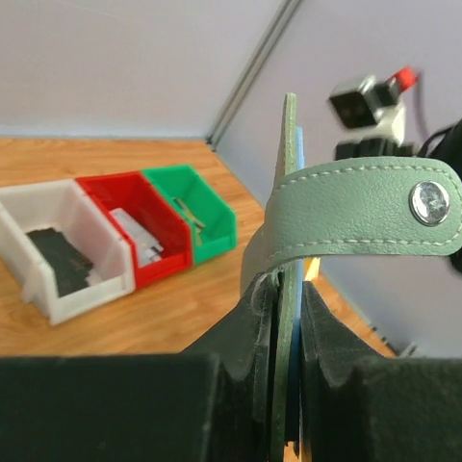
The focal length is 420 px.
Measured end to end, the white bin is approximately 186 millimetres.
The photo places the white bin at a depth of 560 millimetres.
